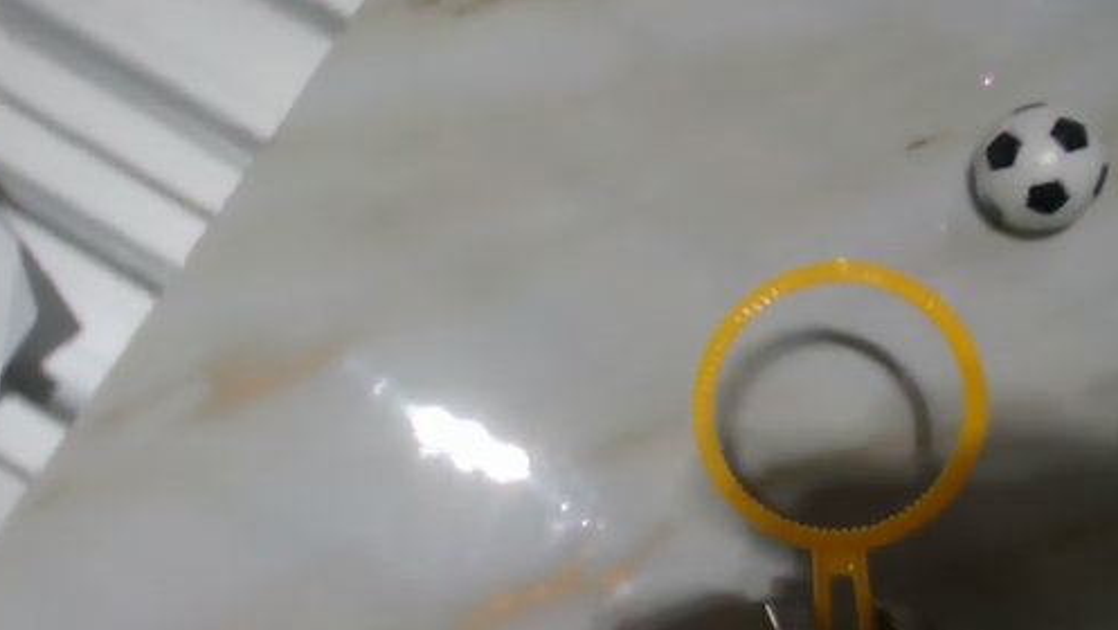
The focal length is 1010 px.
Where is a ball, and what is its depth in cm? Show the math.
Position in the image: (1040, 160)
Edges: (995, 129), (1081, 215)
Span in pixels = √((1081 - 995)² + (215 - 129)²) = 122 px
Actual span ≈ 3.3 cm
Depth = focal length · actual span / span in pixels = 1010 · 3.3 / 122 = 27.3 cm
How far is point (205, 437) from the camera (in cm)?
28.5
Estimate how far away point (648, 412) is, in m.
0.294
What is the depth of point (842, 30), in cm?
30.8
